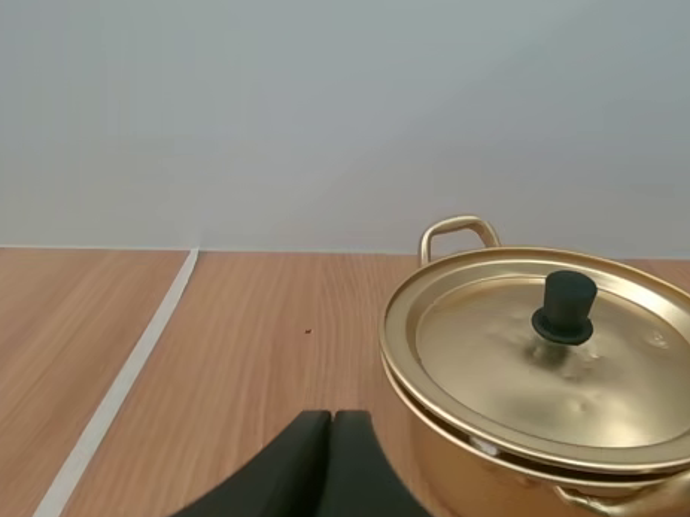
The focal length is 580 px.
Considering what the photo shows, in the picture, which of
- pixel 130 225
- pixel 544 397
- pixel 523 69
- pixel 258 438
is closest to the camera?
pixel 544 397

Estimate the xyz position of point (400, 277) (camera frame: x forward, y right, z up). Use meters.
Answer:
(0.462, 0.045, -0.016)

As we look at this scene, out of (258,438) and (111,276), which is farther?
(111,276)

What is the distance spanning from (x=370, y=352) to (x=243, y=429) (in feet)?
0.32

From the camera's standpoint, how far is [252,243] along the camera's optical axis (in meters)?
0.50

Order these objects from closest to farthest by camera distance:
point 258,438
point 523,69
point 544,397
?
point 544,397 < point 258,438 < point 523,69

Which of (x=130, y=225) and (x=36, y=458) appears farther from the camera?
(x=130, y=225)

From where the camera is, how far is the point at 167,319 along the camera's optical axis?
1.359 ft

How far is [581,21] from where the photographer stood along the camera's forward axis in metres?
0.40

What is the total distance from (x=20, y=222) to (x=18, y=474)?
0.27 metres

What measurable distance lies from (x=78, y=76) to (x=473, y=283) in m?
0.33

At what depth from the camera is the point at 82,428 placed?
320 millimetres

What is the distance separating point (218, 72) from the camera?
0.43 meters

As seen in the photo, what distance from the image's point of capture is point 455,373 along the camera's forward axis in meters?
0.24

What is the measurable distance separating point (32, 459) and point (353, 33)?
1.078 ft

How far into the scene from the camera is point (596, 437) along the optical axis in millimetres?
205

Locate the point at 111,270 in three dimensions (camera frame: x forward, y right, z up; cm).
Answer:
(47.8, -18.5, -1.0)

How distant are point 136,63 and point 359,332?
252mm

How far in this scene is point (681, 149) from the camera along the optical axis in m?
0.44

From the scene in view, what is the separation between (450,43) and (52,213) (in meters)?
0.35

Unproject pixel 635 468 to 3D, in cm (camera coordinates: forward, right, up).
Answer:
(18.7, 10.0, -7.2)

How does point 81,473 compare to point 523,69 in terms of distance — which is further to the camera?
point 523,69

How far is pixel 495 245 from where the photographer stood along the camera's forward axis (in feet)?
1.15
